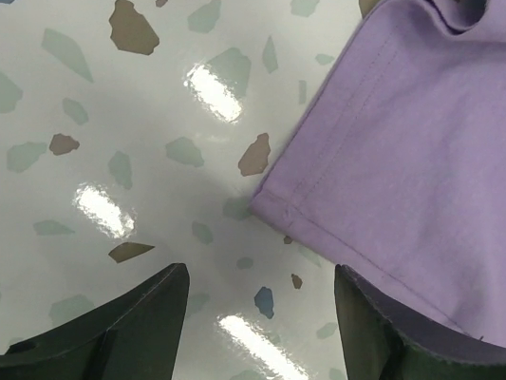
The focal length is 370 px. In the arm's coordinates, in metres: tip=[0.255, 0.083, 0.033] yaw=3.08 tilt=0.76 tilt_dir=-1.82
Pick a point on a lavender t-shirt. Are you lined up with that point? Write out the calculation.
Lavender t-shirt: pixel (427, 170)
Where the gripper would land, going straight down: (253, 259)
Offset right in the image ≈ 0.087 m
Offset up in the image ≈ 0.041 m
Image right, in the arm's axes = (cos(yaw), sin(yaw)) = (cos(3.08), sin(3.08)) = (-0.998, 0.062)
Image up, in the arm's axes = (-sin(yaw), cos(yaw)) = (-0.062, -0.998)
Move = offset right * image right + offset up * image up = 0.087 * (-0.998, 0.062) + 0.041 * (-0.062, -0.998) = (-0.089, -0.036) m
Goal = tip + move = (0.255, 0.083) + (-0.089, -0.036) = (0.166, 0.047) m
Distance to move = sqrt((-0.089)^2 + (-0.036)^2) = 0.096 m
Lined up (within 0.02 m)? 0.096 >= 0.02, so no
